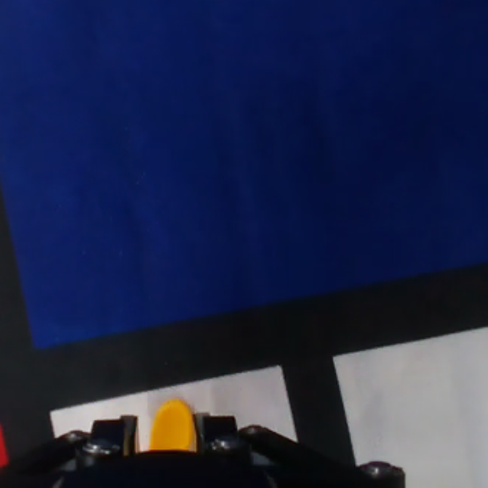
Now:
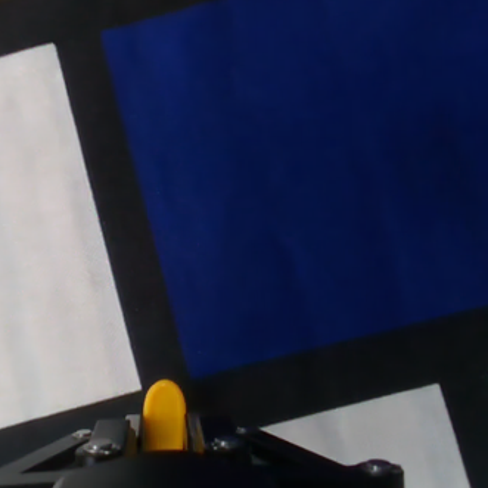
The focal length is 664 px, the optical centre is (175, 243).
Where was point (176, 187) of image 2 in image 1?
[31, 150]
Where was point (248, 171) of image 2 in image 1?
[108, 138]
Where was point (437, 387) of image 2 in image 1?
[278, 369]
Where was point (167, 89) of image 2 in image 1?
[27, 41]
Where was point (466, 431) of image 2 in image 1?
[304, 414]
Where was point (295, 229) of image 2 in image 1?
[152, 202]
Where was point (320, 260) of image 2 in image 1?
[175, 235]
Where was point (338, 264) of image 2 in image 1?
[193, 241]
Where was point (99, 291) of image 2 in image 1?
out of view
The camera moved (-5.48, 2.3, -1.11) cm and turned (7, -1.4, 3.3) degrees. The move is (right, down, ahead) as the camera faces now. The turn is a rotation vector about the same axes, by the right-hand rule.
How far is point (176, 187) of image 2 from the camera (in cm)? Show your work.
In image 1: (31, 150)
Lens distortion: small
With the camera's turn undone = (31, 150) rotated by (-7, 1.4, -3.3) degrees = (46, 240)
Parallax in x = 46 − 176 = -130 px
Pixels from centre = 46 − 175 = -129 px
Depth = (focal length × move right − pixels from centre × move ahead) / parallax = (664 × (-5.48) − (-129) × (-1.11)) / (-130) = (-3638.72 − 143.19) / (-130) = -3781.91 / (-130) = 29.1 cm
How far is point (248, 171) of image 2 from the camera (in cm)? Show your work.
In image 1: (108, 138)
Lens distortion: small
With the camera's turn undone = (108, 138) rotated by (-7, 1.4, -3.3) degrees = (121, 224)
Parallax in x = 121 − 248 = -127 px
Pixels from centre = 121 − 175 = -54 px
Depth = (focal length × move right − pixels from centre × move ahead) / parallax = (664 × (-5.48) − (-54) × (-1.11)) / (-127) = (-3638.72 − 59.94) / (-127) = -3698.66 / (-127) = 29.1 cm
